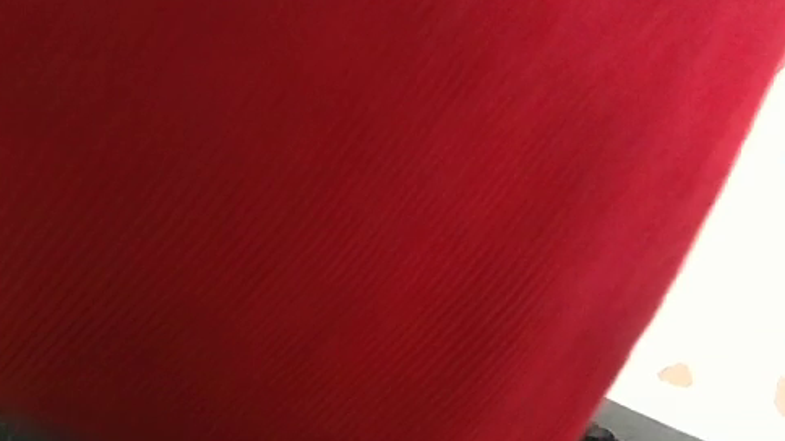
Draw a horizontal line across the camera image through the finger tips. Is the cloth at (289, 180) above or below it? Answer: Above
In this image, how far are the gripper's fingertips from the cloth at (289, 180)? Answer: Approximately 10.7 cm
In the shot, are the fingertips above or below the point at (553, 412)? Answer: Above
